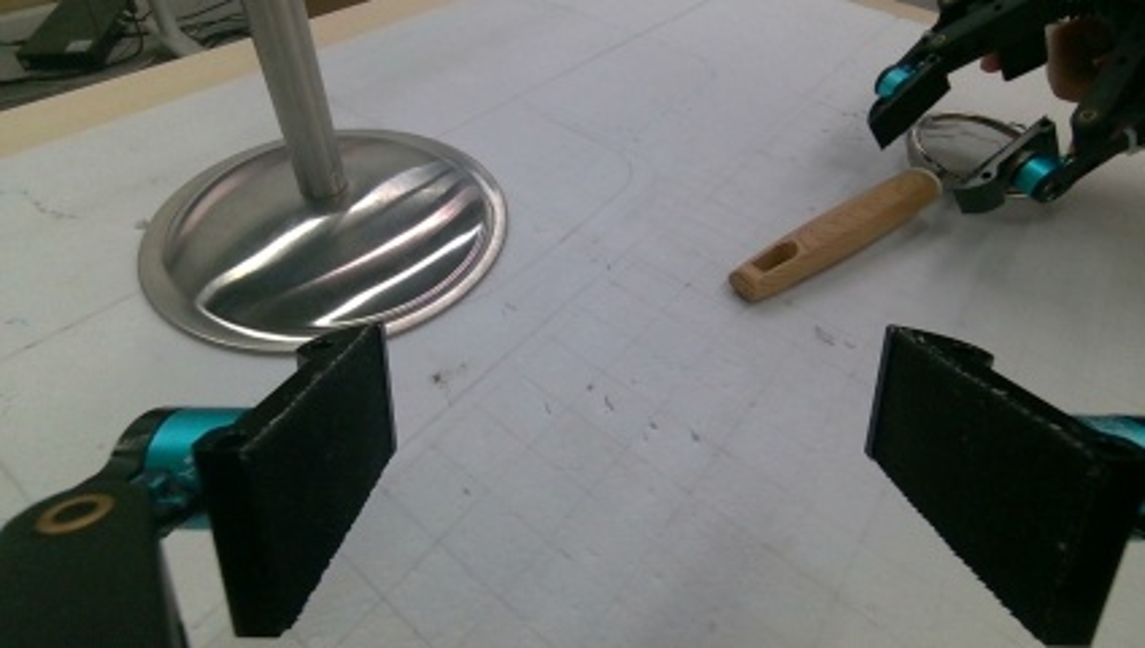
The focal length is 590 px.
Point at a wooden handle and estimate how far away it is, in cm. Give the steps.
Location: (860, 220)
Edge pixels: (825, 215), (848, 255)
Span in pixels = sqrt((848 - 825)^2 + (255 - 215)^2) = 46 px
Real span ≈ 1.9 cm
Depth = focal length * real span / span in pixels = 590 * 1.9 / 46 = 24.4 cm
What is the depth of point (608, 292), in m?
0.235
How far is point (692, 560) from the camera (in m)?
0.161
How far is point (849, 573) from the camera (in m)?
0.161
